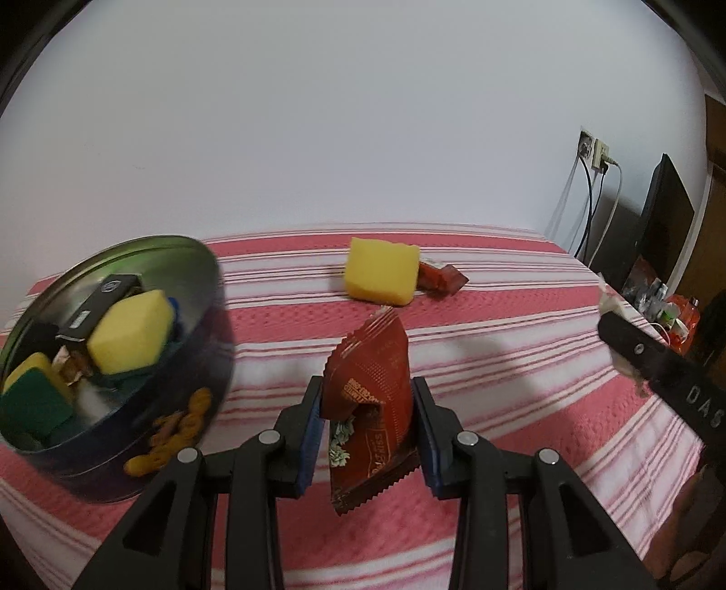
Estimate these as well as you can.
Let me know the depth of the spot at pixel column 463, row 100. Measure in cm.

33.1 cm.

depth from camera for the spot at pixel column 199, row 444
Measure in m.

Close to 0.134 m.

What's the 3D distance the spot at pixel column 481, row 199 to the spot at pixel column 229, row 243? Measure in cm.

That's roughly 43.4 cm.

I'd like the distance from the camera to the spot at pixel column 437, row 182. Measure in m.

Close to 0.417 m.

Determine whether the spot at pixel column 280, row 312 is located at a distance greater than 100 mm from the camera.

yes

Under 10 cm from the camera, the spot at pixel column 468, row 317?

no

